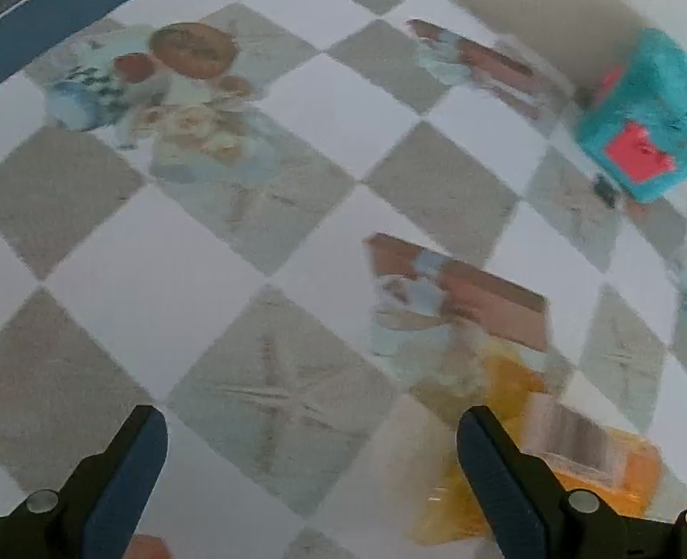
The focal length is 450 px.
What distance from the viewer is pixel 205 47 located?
0.665ft

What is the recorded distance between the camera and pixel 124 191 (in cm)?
16.3

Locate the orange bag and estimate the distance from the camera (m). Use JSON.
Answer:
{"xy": [594, 449], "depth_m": 0.128}

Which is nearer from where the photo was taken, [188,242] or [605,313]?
[188,242]

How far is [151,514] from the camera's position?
12.4 cm

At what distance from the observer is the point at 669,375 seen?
0.207 m

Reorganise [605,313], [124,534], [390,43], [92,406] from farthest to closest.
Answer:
[390,43], [605,313], [92,406], [124,534]

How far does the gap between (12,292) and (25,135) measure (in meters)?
0.079

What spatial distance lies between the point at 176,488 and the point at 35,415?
0.058 m

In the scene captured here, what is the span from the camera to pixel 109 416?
132mm

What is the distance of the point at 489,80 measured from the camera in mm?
252

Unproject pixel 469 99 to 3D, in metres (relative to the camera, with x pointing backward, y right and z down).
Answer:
(-0.238, 0.075, -0.105)

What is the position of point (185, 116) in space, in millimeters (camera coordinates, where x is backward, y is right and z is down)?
(-184, -71, -75)

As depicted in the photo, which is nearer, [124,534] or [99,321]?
[124,534]

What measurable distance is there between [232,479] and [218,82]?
0.578 feet

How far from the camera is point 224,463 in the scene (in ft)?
0.452

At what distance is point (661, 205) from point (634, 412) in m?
0.164

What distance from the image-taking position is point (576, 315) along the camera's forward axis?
0.657 ft
